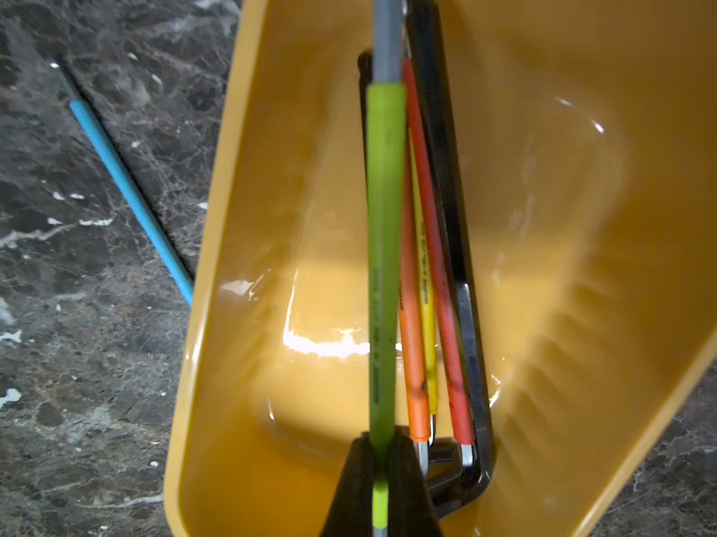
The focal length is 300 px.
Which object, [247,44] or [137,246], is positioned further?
[137,246]

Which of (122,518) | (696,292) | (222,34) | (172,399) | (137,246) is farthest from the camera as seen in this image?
(122,518)

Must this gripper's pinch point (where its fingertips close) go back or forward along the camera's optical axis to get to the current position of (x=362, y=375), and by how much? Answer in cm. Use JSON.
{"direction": "forward", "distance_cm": 7.9}

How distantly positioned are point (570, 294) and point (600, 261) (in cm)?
2.0

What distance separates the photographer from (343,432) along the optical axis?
184 millimetres

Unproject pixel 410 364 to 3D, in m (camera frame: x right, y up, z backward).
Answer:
(0.025, -0.042, -0.140)

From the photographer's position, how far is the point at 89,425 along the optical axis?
0.207 meters

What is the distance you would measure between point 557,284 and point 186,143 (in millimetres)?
199

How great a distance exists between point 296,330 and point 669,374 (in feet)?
0.527

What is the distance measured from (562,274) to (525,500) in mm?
107

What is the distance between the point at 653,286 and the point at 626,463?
6.4 centimetres

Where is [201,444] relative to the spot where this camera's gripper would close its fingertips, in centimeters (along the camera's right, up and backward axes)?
(-7.2, -1.7, -3.5)

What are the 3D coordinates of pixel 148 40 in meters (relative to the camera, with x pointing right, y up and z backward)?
(-0.095, 0.097, -0.145)

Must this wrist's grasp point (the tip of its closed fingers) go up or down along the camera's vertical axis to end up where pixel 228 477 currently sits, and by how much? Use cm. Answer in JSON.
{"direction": "down", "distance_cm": 4.2}

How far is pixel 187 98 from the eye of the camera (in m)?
0.150

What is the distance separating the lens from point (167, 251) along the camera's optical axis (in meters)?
0.165

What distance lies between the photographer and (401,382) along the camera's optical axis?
17.2 centimetres

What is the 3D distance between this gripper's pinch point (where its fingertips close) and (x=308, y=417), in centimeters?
10.2

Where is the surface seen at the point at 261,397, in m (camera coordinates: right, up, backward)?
(-0.056, -0.070, -0.178)

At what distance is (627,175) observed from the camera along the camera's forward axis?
12.9 centimetres

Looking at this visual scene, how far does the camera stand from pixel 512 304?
0.513ft

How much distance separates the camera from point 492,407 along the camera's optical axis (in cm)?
17.1

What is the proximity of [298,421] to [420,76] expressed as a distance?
18.0 cm

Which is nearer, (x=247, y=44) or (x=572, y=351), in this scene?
(x=247, y=44)

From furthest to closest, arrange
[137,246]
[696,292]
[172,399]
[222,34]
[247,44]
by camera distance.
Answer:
1. [172,399]
2. [137,246]
3. [222,34]
4. [696,292]
5. [247,44]

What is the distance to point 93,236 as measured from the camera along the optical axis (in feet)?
0.562

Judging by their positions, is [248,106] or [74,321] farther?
[74,321]
